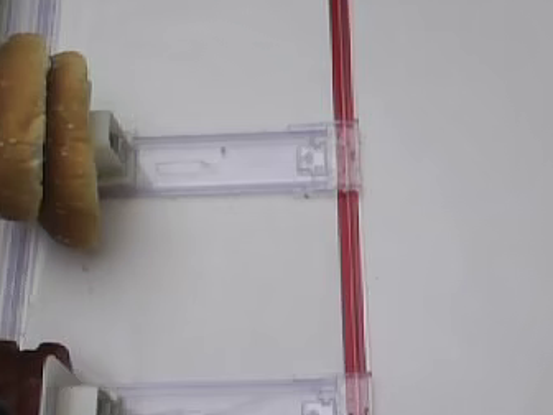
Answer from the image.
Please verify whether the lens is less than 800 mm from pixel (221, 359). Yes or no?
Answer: Yes
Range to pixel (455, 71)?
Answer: 428 mm
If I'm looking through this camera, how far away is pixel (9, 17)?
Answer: 459 mm
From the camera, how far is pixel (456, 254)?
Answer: 386 mm
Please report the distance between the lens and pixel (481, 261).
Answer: 384 mm
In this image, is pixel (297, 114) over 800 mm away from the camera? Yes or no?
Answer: No
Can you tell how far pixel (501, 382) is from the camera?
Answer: 360 mm
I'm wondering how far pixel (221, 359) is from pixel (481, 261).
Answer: 133 mm
